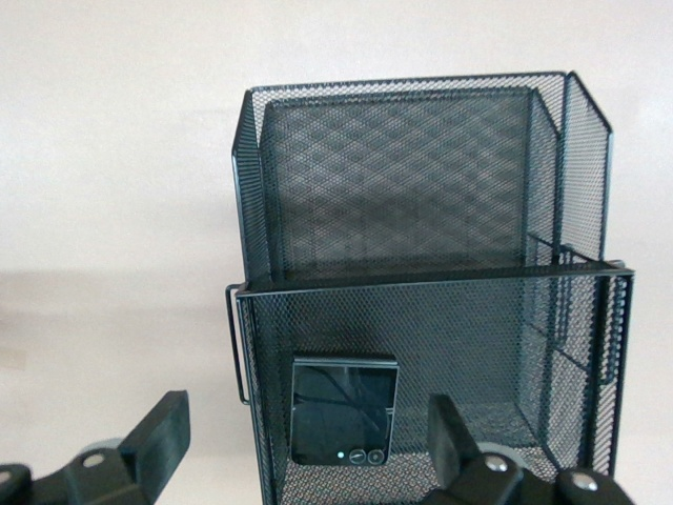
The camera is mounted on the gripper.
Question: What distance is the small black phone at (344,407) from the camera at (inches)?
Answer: Approx. 11.0in.

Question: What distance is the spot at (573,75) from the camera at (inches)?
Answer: Approx. 11.6in.

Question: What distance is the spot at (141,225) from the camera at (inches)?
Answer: Approx. 15.6in.

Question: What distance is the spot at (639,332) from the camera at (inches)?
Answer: Approx. 16.6in.

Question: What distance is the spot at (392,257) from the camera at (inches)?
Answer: Approx. 15.8in.

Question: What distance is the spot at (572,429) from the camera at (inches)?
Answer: Approx. 12.7in.

